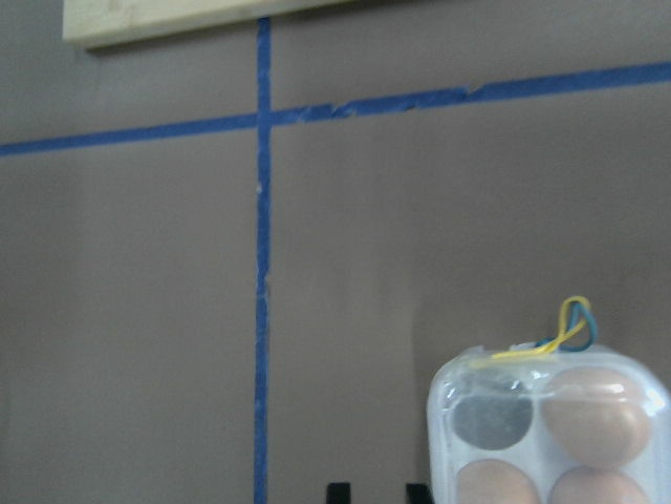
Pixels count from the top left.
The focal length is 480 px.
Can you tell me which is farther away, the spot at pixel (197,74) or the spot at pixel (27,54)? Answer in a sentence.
Of the spot at pixel (197,74) and the spot at pixel (27,54), the one farther from the camera is the spot at pixel (27,54).

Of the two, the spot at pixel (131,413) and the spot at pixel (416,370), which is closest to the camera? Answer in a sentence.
Between the spot at pixel (416,370) and the spot at pixel (131,413), the nearer to the camera turns out to be the spot at pixel (416,370).

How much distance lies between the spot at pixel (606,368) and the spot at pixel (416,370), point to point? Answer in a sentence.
A straight line from the spot at pixel (606,368) to the spot at pixel (416,370) would be 0.10 m long.

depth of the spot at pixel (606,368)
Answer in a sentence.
Along the camera's viewing axis, the spot at pixel (606,368) is 0.22 m out.

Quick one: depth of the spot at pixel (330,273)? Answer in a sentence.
The distance between the lens and the spot at pixel (330,273) is 0.31 m.

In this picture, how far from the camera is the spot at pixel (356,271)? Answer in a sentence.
The image puts the spot at pixel (356,271) at a depth of 0.30 m.

